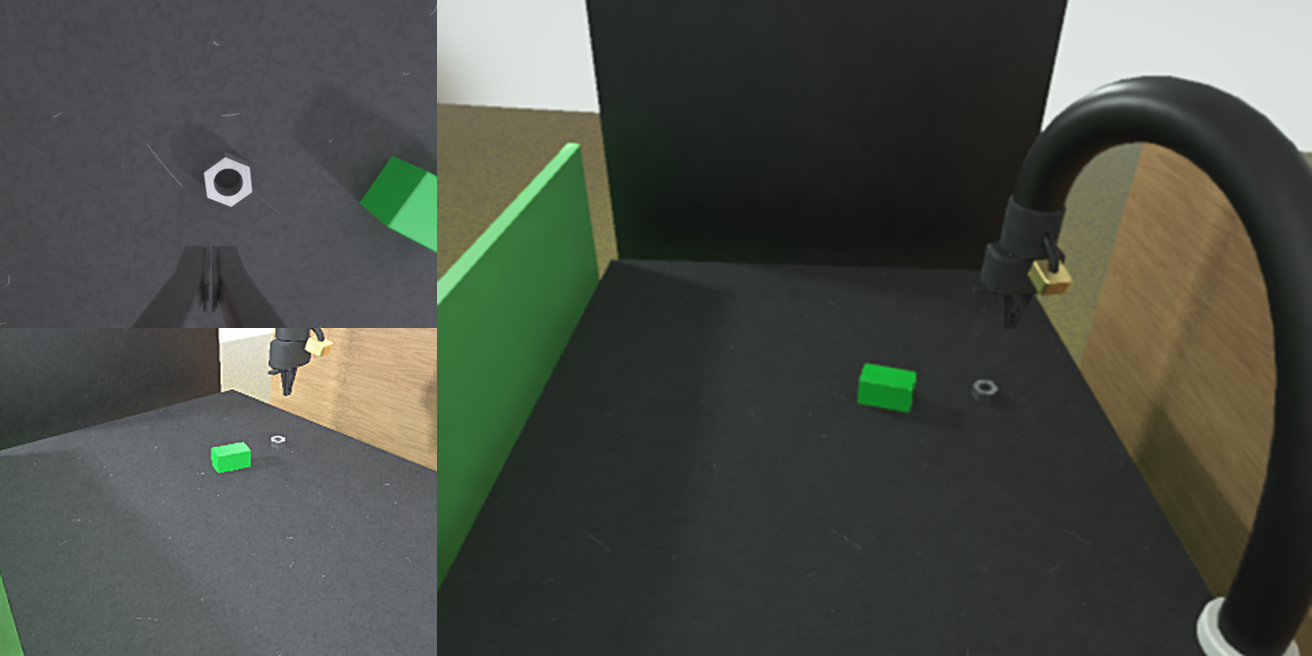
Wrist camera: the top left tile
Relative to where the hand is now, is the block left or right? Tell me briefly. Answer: Confirmed: right.
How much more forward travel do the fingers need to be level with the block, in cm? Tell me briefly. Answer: Roughly 8.6 centimeters.
